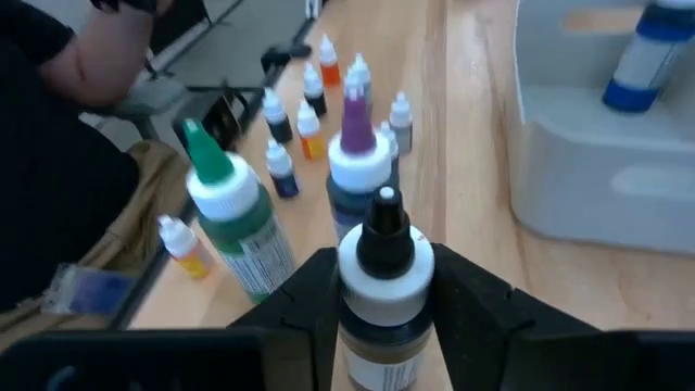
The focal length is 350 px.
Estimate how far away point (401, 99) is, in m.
0.263
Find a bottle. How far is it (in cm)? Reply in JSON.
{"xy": [237, 218], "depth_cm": 15.1}
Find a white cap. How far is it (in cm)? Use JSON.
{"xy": [177, 235], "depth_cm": 20.4}
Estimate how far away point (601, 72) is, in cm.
30.7
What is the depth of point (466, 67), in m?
0.370
